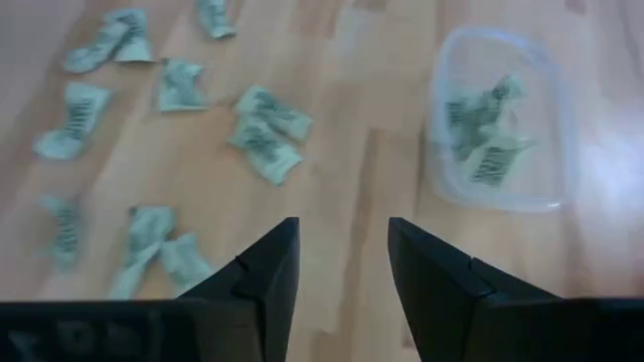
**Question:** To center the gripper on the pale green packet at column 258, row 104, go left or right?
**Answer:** left

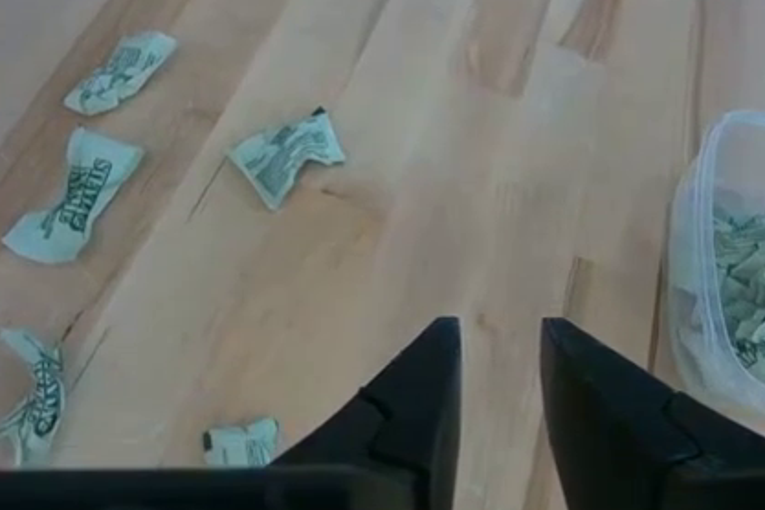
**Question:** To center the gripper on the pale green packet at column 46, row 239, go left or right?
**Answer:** left

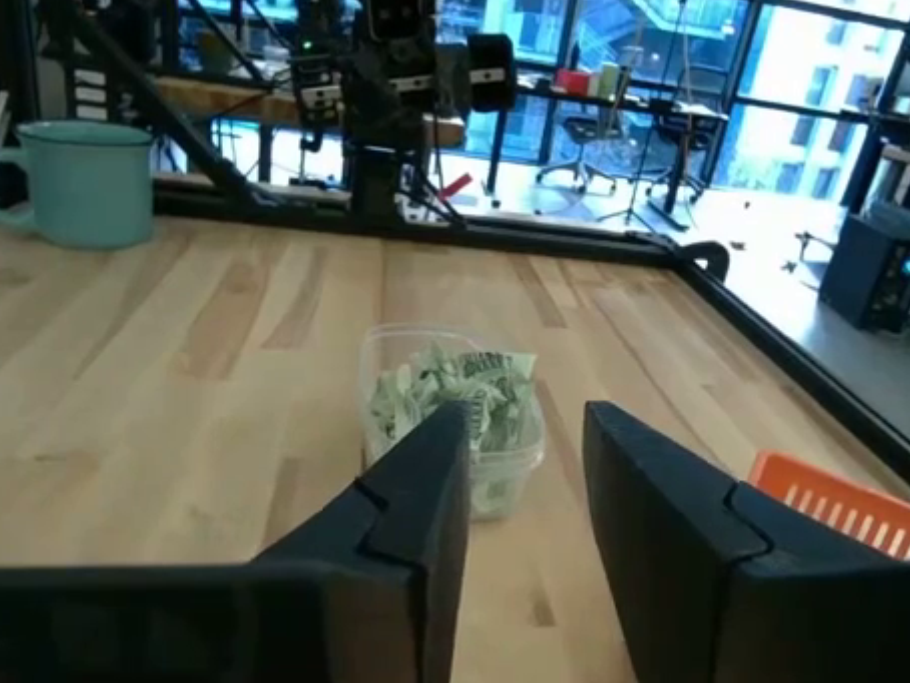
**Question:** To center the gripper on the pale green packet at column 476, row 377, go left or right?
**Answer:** left

